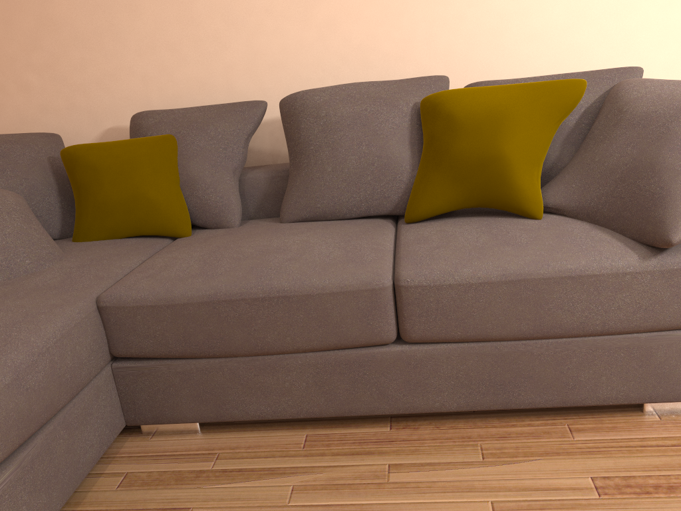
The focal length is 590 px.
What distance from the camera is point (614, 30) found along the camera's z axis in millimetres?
2853

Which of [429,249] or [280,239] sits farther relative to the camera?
[280,239]

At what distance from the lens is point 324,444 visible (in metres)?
1.96

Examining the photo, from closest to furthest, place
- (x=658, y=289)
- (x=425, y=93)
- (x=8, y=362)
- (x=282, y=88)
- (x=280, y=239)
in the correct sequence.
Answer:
(x=8, y=362) → (x=658, y=289) → (x=280, y=239) → (x=425, y=93) → (x=282, y=88)

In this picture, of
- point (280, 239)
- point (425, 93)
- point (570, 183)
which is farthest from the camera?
point (425, 93)

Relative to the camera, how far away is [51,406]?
169 cm

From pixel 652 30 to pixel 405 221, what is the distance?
63.8 inches

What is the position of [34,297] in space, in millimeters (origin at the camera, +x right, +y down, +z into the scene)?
(-1017, 138, 1963)

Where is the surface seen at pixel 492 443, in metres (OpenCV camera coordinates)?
(0.48, 0.59, 1.86)

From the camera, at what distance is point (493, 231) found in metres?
2.06

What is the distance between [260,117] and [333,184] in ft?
1.94

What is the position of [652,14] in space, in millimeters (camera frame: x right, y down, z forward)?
(1490, -1151, 2815)

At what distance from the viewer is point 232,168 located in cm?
272

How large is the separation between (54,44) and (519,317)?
2.81 meters

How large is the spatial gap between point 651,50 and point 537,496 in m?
2.29

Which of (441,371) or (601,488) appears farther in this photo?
(441,371)

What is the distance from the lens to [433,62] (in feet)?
9.79

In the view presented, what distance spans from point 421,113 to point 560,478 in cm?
148

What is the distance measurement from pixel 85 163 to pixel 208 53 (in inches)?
35.5

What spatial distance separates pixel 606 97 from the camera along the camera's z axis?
2.25m

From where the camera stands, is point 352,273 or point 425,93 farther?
point 425,93

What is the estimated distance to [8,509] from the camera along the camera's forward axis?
151 cm

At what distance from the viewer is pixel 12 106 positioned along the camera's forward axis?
3.29 metres
